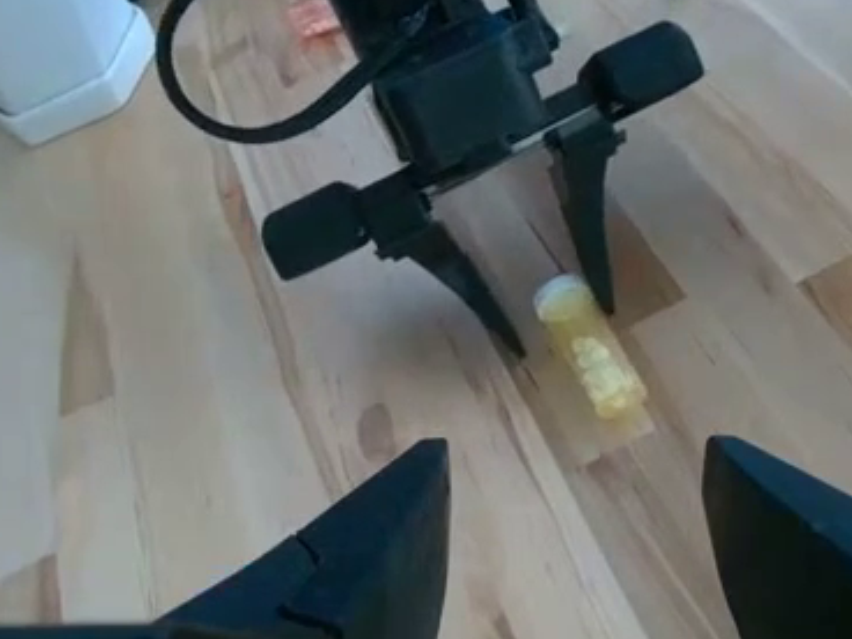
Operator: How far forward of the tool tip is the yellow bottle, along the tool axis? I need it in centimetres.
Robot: About 22.6 centimeters
